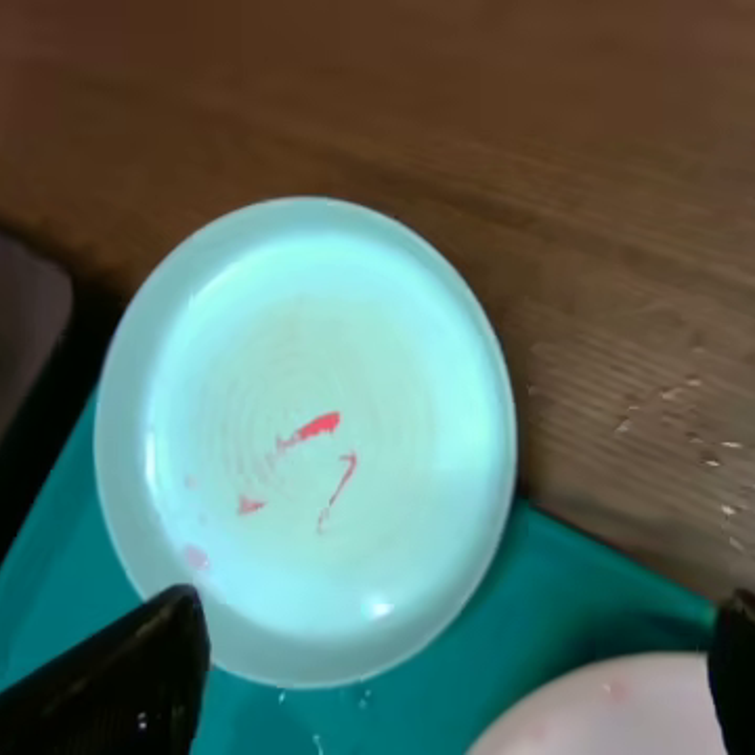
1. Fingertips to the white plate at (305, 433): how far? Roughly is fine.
approx. 19 cm
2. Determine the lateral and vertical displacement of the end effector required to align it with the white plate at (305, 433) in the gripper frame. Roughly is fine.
left: 6 cm and down: 7 cm
